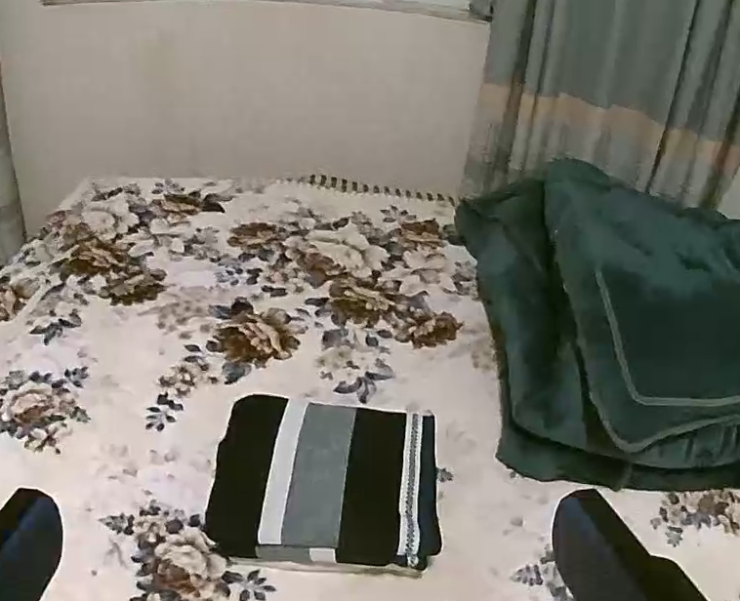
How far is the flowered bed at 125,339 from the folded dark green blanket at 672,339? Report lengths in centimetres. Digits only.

88.6

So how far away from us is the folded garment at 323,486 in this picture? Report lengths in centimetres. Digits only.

72.5

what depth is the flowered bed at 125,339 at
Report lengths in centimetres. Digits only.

97.2

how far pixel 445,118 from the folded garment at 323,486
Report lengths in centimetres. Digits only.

118.0

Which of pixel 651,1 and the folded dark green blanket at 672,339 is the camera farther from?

pixel 651,1

